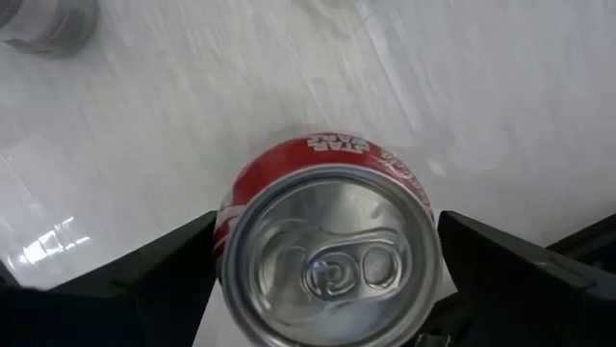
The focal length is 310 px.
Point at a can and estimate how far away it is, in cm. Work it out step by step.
Location: (328, 246)
Edge pixels: (214, 240), (438, 240)
Size in the image = 438 - 214 = 224 px
Physical size ≈ 5.9 cm
Depth = focal length * physical size / size in the image = 310 * 5.9 / 224 = 8.2 cm
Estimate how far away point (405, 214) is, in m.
0.078
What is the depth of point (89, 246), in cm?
20.5
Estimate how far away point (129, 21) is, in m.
0.179
